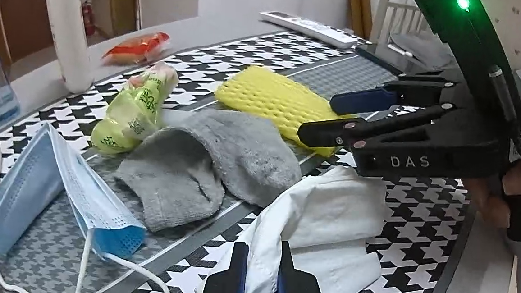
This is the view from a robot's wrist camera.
the on-screen vertical direction for getting the white cloth at (326, 217) to the blue face mask is up
Moving the grey fuzzy sock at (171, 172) over to the white cloth at (326, 217) requires a horizontal shift in the frame to the right.
The horizontal direction the grey fuzzy sock must move in the image to reach the blue face mask is left.
The way the grey fuzzy sock must go, vertically in the frame, to land at the white cloth at (326, 217) is down.
